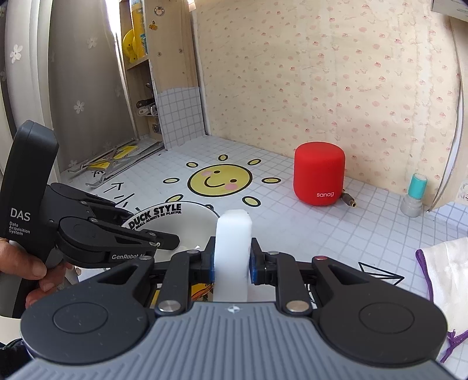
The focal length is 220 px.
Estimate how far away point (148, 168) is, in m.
0.480
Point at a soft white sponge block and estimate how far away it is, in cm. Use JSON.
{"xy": [234, 223], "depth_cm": 10.7}
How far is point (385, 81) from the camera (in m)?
0.244
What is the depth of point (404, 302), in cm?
4.7
